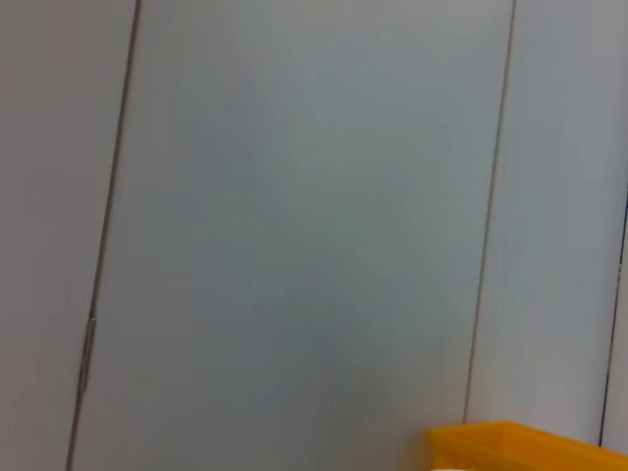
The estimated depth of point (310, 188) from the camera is 48 cm.
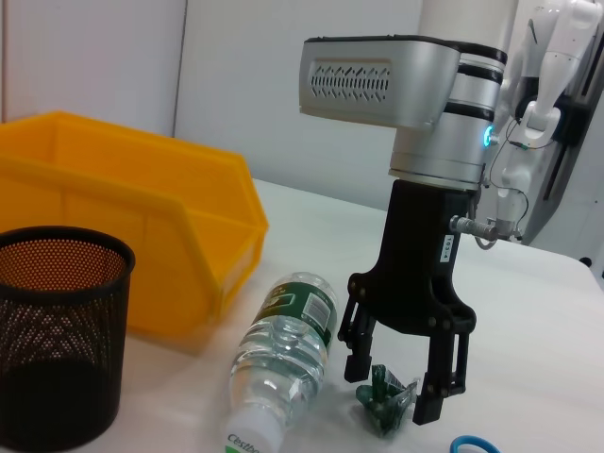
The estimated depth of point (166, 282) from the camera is 42 cm.
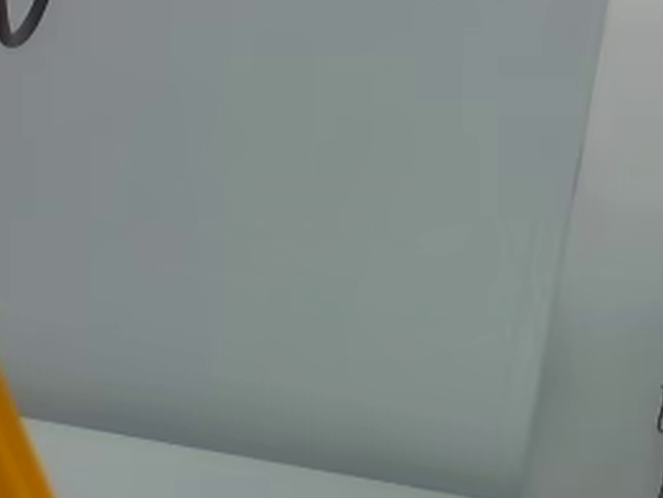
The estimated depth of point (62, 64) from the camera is 82 cm.
